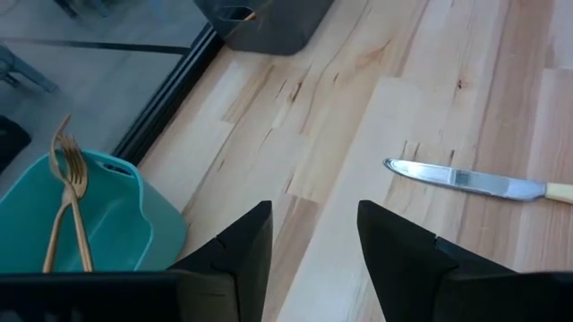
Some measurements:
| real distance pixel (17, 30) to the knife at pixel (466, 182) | 4366 millimeters |
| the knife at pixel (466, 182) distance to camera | 215 millimeters |
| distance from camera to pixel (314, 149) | 272 millimeters |
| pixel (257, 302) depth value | 79 millimeters |
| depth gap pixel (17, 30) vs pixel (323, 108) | 2754 millimeters |
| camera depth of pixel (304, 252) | 227 millimeters |
